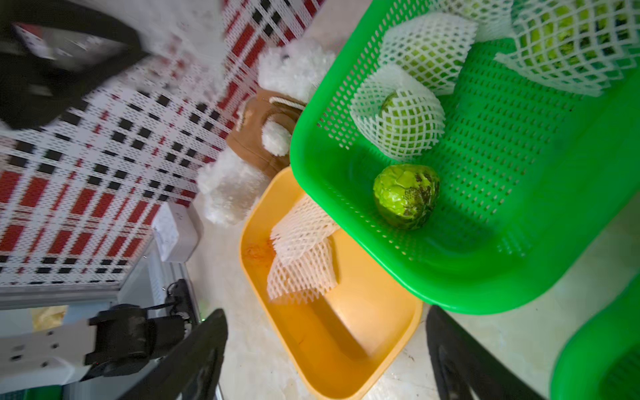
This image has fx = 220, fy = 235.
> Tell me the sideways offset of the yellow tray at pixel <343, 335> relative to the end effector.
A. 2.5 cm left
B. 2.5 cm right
B. 2.5 cm right
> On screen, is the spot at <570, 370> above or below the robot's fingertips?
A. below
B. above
A. below
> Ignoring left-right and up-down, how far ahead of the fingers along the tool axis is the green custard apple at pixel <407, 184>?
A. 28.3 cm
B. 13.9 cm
B. 13.9 cm
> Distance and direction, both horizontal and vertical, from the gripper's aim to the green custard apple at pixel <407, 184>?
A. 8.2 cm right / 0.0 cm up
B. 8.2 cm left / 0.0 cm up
A. 8.2 cm right / 0.0 cm up
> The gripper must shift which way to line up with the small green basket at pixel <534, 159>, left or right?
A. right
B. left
A. right
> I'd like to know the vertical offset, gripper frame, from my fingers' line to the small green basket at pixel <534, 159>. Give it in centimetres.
1.9 cm up.
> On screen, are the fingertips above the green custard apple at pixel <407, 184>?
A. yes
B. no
B. no
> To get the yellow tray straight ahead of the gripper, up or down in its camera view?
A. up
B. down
B. down
